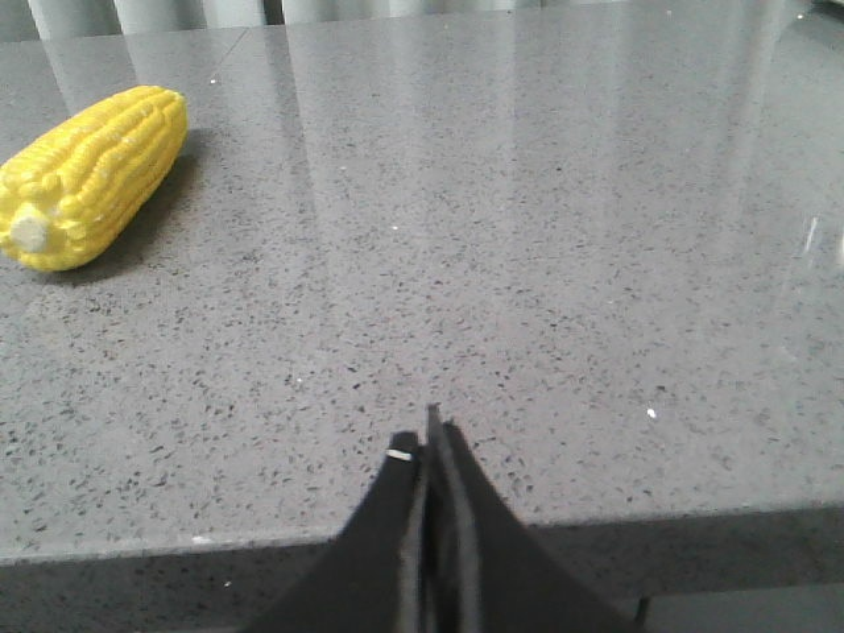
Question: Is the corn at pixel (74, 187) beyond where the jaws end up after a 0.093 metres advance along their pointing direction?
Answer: Yes

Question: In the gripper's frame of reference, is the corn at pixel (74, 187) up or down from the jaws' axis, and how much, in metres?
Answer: Shift 0.022 metres up.

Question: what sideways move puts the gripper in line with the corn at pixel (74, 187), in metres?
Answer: 0.141 metres to the left, approximately.

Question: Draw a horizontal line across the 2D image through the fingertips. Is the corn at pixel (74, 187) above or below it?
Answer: In the 2D image, the corn at pixel (74, 187) is above the fingertips.

